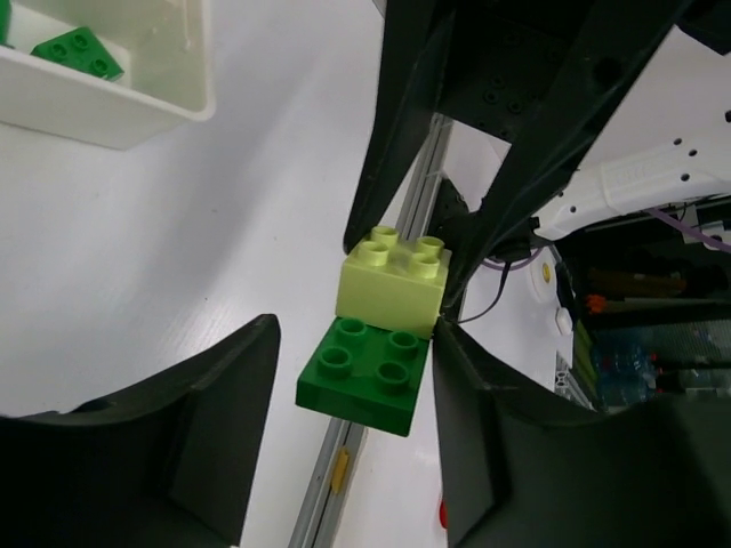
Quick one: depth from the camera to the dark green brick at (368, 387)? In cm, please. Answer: 11.9 cm
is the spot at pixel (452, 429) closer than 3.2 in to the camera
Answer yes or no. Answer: No
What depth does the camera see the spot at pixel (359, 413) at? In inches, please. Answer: 4.6 in
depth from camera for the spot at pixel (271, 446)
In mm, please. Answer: 366 mm
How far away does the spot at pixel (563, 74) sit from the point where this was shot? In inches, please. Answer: 4.8 in
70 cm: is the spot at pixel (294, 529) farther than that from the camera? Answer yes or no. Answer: No
